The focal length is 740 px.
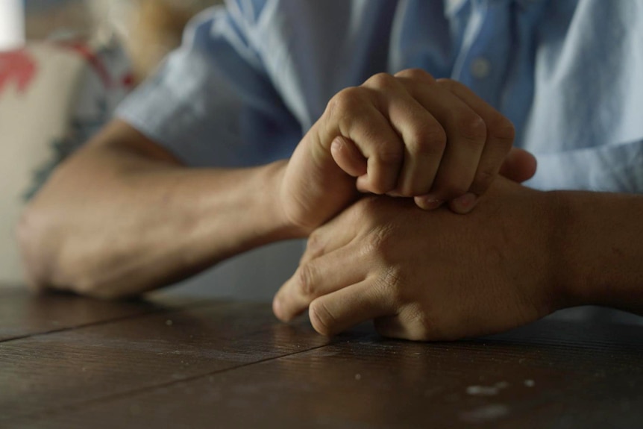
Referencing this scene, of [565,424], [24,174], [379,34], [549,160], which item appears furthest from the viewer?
[24,174]

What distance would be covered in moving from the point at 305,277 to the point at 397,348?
0.10 meters

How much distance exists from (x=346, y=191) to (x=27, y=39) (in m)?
2.04

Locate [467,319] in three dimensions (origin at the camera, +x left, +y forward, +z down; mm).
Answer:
(-88, 445, 64)

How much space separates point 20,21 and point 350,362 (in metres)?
2.26

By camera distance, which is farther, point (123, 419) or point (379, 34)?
point (379, 34)

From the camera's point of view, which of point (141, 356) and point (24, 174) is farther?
point (24, 174)

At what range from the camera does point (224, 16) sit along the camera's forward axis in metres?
0.91

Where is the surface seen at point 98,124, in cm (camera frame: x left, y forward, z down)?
(37, 122, -15)

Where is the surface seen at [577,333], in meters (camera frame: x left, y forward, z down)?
(-0.17, 0.49, 0.08)

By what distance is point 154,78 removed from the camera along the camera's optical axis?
0.94 m

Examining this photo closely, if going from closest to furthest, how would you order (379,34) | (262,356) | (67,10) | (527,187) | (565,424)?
(565,424) → (262,356) → (527,187) → (379,34) → (67,10)

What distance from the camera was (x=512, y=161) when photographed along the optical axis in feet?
1.69

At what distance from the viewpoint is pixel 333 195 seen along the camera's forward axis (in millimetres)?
495

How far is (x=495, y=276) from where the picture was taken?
0.46m

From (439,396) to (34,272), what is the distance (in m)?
0.62

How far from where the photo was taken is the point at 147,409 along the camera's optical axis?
0.29 m

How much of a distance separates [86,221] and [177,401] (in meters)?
0.50

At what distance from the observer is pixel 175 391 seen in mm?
323

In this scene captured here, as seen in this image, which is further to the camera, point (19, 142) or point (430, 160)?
point (19, 142)

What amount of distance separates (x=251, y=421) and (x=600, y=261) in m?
0.27

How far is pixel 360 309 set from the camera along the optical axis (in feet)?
1.50

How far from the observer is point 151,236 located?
695 mm
